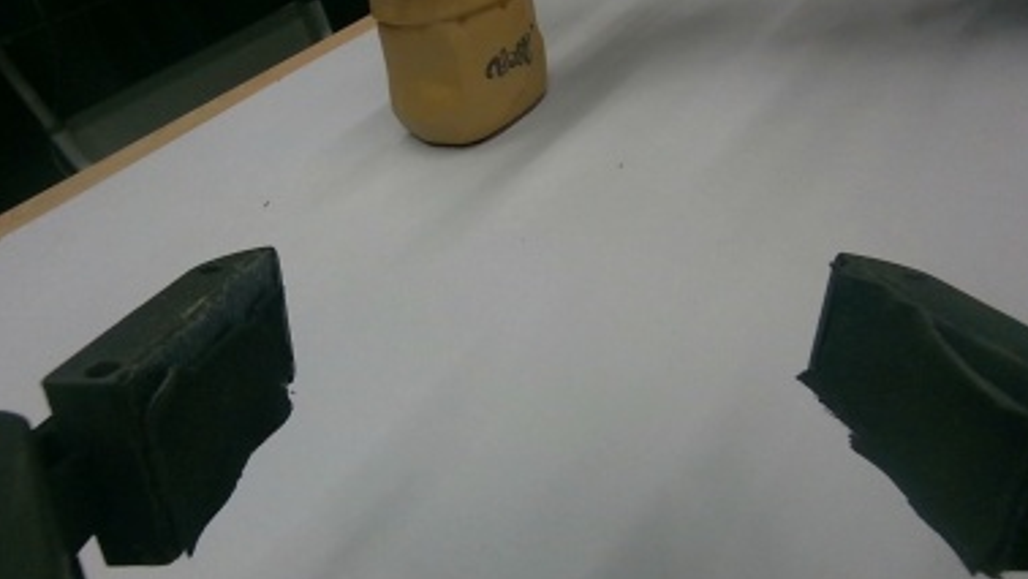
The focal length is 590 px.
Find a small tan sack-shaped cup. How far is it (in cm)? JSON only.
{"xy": [463, 44], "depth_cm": 26.3}
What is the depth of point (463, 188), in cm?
26.9
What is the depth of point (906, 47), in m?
0.279
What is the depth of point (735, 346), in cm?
17.4
